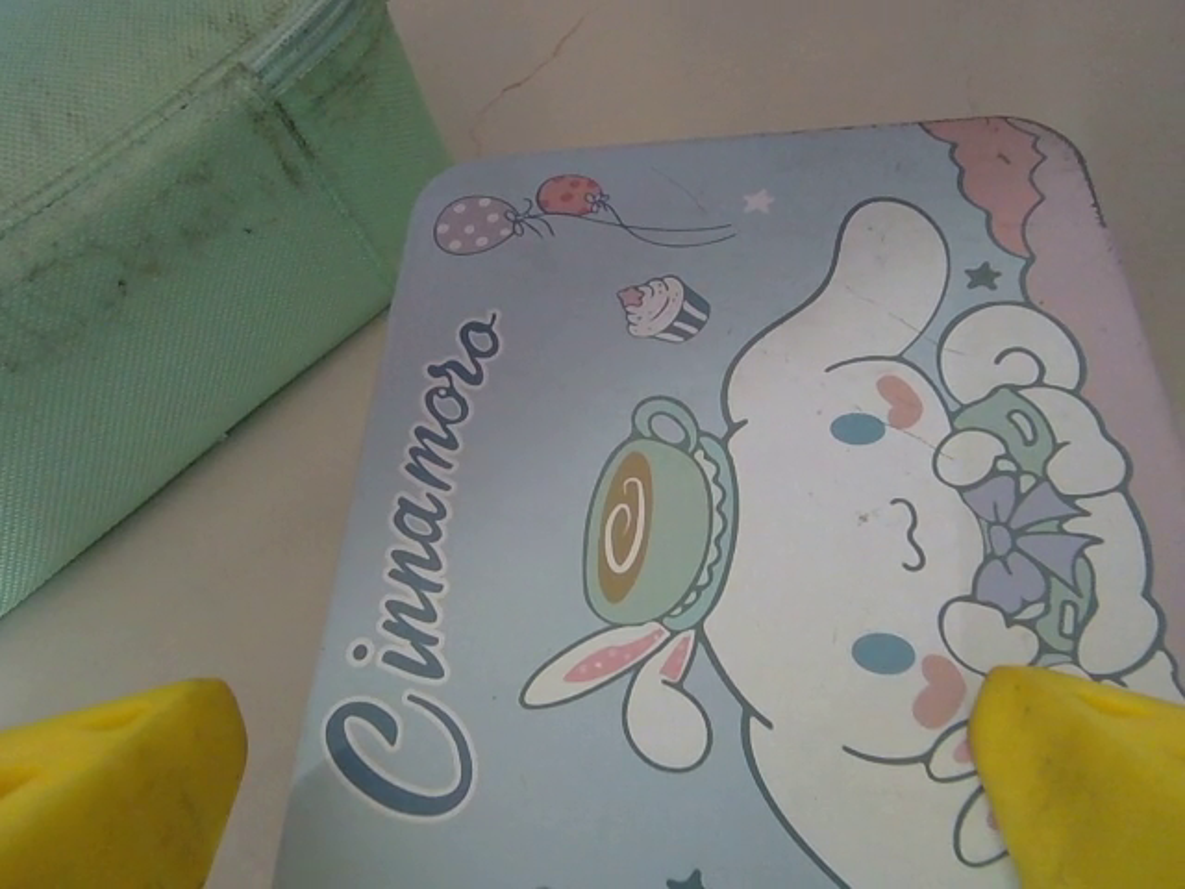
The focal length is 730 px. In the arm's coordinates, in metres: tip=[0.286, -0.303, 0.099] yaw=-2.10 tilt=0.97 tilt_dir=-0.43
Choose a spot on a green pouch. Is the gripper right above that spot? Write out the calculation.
Green pouch: at (165, 243)
Going straight down, the gripper lands at: (615, 719)
Gap right in the picture: about -0.109 m
Gap up in the picture: about 0.111 m
Picture right, in the arm's axes = (cos(yaw), sin(yaw)) = (cos(-2.10), sin(-2.10)) = (-0.505, -0.863)
Picture up, in the arm's axes = (-sin(yaw), cos(yaw)) = (0.863, -0.505)
Move = gap right * picture right + gap up * picture up = -0.109 * (-0.505, -0.863) + 0.111 * (0.863, -0.505) = (0.151, 0.038) m
Goal = tip + move = (0.286, -0.303) + (0.151, 0.038) = (0.437, -0.265) m
Distance to move = sqrt(0.151^2 + 0.038^2) = 0.156 m
Lined up (within 0.02 m)? 0.156 >= 0.02, so no
